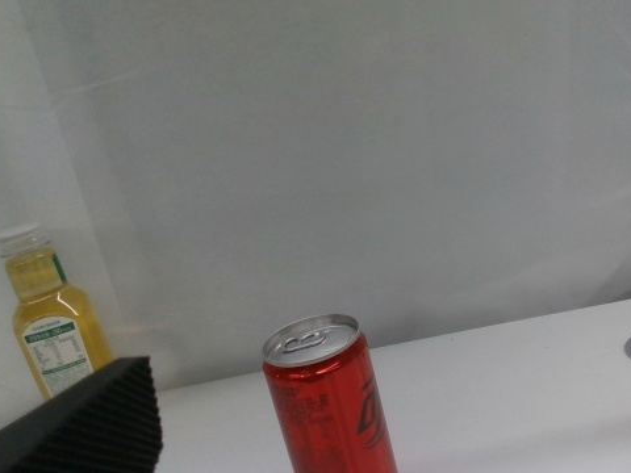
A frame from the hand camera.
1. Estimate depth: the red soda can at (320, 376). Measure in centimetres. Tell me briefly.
The camera is 29.3 cm from the red soda can at (320, 376).
